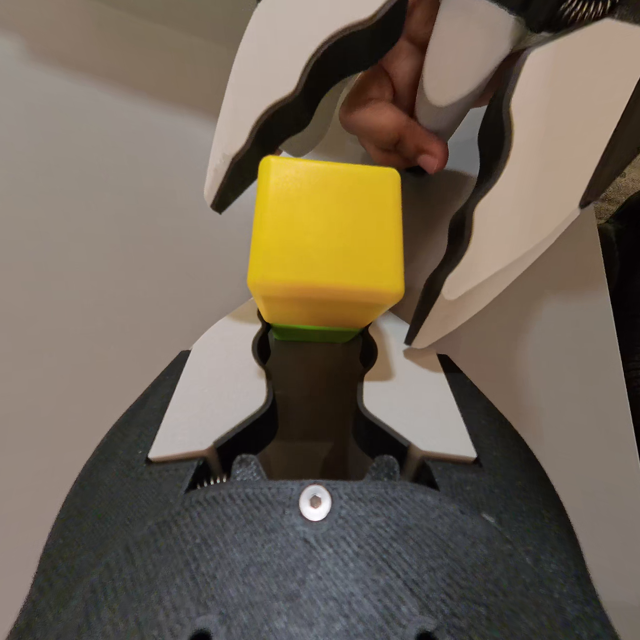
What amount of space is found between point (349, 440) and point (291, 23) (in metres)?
0.161

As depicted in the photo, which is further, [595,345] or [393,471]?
[595,345]

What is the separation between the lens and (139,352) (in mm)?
139

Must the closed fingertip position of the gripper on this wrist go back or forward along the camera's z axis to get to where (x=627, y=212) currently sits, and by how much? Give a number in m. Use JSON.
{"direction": "forward", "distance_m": 0.131}

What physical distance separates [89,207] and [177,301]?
7.7 centimetres

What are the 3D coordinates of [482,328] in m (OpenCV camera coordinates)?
(0.098, 0.005, 0.162)

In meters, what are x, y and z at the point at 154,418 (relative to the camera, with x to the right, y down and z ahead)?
(-0.043, 0.025, 0.069)

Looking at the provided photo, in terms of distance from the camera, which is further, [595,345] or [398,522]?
[595,345]

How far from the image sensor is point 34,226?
0.148 m

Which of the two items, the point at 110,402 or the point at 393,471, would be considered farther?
the point at 110,402

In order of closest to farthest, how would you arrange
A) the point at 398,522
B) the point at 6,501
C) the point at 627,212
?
the point at 398,522 → the point at 6,501 → the point at 627,212

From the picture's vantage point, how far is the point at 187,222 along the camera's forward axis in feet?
0.518

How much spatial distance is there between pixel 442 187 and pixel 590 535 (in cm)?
21.5

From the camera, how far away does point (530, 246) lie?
72mm

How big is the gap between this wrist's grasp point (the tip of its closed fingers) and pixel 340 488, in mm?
102

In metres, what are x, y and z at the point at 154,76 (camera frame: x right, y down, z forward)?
(-0.110, -0.161, 0.178)

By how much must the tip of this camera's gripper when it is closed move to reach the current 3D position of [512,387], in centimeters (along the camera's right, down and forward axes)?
(11.3, 4.9, 1.1)

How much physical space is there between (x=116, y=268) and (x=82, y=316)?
30 millimetres

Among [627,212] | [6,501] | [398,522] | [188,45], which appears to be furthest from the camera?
[627,212]

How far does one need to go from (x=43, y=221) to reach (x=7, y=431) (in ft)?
0.358

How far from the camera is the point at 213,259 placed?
15.4 cm

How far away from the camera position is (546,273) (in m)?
0.175

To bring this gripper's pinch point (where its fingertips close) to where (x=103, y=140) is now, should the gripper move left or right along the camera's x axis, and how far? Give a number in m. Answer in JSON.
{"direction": "left", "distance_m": 0.130}

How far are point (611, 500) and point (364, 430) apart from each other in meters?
0.177

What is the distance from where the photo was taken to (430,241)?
6.77 inches

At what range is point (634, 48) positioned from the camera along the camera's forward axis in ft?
0.210

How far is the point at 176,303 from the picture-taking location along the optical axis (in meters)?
0.147
